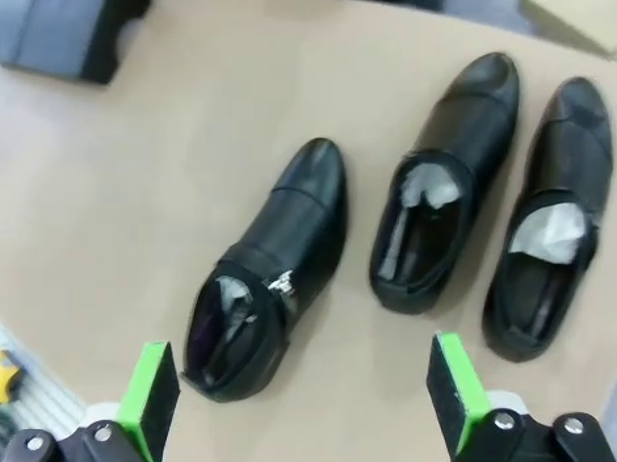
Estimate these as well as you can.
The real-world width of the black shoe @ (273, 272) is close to 90 mm.
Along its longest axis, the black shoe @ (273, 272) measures 262 mm.
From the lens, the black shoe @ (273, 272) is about 406 mm away.
